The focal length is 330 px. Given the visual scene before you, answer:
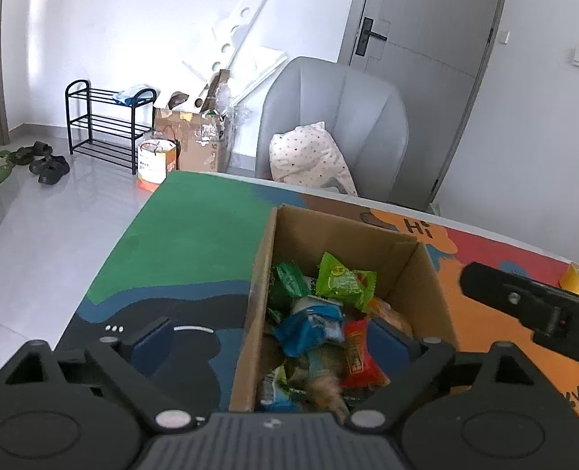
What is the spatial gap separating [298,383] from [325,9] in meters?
1.90

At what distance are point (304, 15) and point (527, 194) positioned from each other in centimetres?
146.5

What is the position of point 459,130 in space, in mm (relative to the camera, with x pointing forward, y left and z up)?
(1859, -1087, 667)

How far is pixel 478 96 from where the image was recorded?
1685mm

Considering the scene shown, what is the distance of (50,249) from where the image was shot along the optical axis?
1.25 meters

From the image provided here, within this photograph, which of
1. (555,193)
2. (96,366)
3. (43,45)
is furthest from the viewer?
(43,45)

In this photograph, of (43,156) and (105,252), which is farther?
(43,156)

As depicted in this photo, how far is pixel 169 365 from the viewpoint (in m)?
0.27

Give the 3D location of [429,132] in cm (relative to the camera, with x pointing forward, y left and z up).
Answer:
(191.5, -89.2, 64.8)

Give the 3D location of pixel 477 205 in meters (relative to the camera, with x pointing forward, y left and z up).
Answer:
(1.610, -1.028, 0.163)

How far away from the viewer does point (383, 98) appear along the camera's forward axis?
100.9 cm

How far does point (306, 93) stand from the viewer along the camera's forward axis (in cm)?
101.4

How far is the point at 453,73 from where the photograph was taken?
167.2 cm

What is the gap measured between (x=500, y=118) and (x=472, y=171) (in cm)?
37.1

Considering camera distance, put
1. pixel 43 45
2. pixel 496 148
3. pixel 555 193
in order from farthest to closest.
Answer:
pixel 43 45 → pixel 496 148 → pixel 555 193

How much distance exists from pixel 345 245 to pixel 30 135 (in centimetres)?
280.3

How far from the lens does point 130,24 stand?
1595mm

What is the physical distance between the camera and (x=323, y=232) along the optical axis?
12.90 inches

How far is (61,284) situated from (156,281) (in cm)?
112.8

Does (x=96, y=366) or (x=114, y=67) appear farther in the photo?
(x=114, y=67)

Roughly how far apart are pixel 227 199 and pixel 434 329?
1.157 feet

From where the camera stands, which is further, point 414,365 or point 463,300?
point 463,300

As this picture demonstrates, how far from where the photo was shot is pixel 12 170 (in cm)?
164.8
